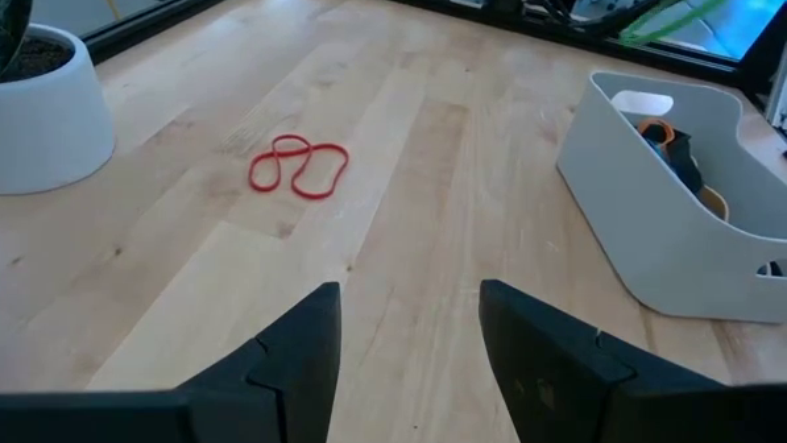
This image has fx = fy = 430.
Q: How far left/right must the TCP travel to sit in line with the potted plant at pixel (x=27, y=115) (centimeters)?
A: Best guess: 20.6 cm left.
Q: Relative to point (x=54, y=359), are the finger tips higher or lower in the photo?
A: In the photo, the finger tips appear higher than point (x=54, y=359).
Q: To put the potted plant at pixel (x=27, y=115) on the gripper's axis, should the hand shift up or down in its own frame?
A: It's up.
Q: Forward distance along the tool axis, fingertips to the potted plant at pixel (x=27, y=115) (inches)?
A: Around 5.9 in to go.
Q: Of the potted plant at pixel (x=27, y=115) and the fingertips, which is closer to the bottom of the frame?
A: The fingertips are closer to the bottom edge than the potted plant at pixel (x=27, y=115).
